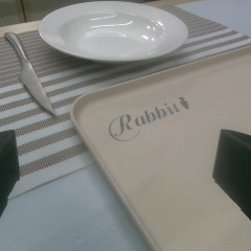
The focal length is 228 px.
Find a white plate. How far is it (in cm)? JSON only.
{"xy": [113, 31], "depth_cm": 37.7}
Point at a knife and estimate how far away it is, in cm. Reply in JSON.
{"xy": [30, 79], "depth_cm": 28.4}
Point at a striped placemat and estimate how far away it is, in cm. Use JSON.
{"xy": [2, 119], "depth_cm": 23.2}
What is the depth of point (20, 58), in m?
0.323
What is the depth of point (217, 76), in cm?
28.7
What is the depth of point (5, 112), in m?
0.239
